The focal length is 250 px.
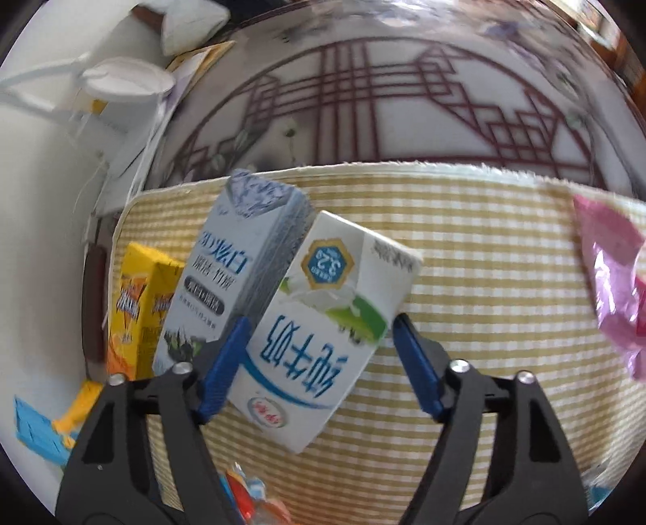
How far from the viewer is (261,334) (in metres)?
0.11

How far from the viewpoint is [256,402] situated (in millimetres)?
102

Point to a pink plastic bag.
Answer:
[614, 283]

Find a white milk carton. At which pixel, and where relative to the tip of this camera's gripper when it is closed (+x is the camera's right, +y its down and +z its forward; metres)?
(323,315), offset (0.000, -0.011, -0.028)

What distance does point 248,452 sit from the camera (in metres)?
0.13

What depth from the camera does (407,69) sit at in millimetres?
165

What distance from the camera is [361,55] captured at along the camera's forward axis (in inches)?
7.31

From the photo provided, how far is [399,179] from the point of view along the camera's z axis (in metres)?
0.14

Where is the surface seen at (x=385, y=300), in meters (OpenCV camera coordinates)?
(0.025, 0.018, 0.094)

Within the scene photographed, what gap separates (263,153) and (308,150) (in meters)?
0.04

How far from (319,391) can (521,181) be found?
168 mm

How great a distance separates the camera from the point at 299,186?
0.540ft

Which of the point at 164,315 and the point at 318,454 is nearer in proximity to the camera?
the point at 318,454

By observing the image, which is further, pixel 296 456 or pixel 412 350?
pixel 296 456

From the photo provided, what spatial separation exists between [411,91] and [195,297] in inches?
8.37

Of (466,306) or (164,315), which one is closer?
(466,306)

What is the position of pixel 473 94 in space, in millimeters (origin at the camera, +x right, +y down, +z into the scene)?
(122, -127, 141)

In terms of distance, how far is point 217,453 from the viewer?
138mm

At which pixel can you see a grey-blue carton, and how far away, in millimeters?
[234, 275], 122 millimeters
